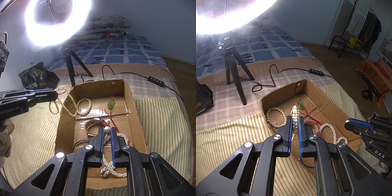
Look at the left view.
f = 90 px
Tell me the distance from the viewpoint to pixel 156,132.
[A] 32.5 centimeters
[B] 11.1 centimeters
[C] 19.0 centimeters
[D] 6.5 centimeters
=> [C] 19.0 centimeters
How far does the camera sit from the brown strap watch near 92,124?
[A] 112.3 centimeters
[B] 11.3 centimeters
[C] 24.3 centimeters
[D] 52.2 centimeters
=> [C] 24.3 centimeters
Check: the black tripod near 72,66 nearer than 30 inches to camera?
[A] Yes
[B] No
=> [A] Yes
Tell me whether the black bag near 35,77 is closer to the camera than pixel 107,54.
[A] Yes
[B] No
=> [A] Yes
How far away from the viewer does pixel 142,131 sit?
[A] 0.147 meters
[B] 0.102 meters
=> [A] 0.147 meters
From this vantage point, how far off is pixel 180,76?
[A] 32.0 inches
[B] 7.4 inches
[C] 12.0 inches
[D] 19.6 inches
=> [A] 32.0 inches
